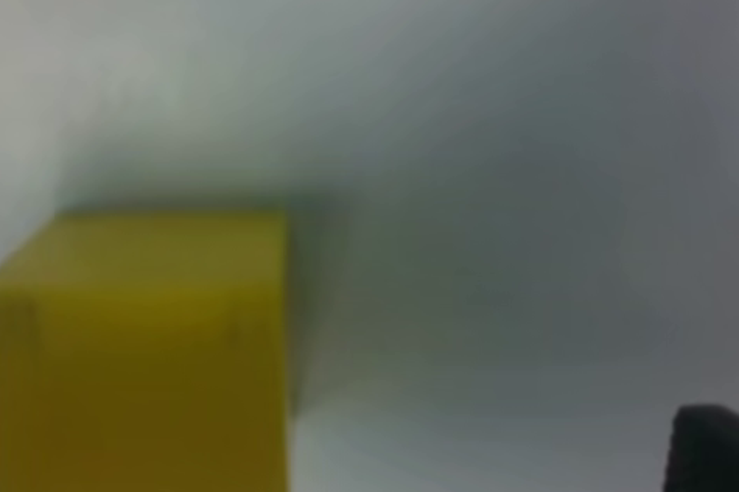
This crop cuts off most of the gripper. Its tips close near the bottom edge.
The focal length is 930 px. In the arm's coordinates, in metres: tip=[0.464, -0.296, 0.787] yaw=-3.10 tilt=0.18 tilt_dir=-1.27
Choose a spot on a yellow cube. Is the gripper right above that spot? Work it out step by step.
Yellow cube: pixel (137, 388)
Spot straight below the gripper: (287, 460)
Error right in the image ≈ -0.020 m
Error up in the image ≈ 0.010 m
Image right, in the arm's axes = (cos(yaw), sin(yaw)) = (cos(-3.10), sin(-3.10)) = (-0.999, -0.042)
Image up, in the arm's axes = (-sin(yaw), cos(yaw)) = (0.042, -0.999)
Move = error right × image right + error up × image up = -0.020 × (-0.999, -0.042) + 0.010 × (0.042, -0.999) = (0.020, -0.009) m
Goal = tip + move = (0.464, -0.296) + (0.020, -0.009) = (0.484, -0.305) m
Length of the move = √(0.020² + (-0.009)²) = 0.022 m
Lined up (within 0.02 m)? 0.022 ≥ 0.02, so no
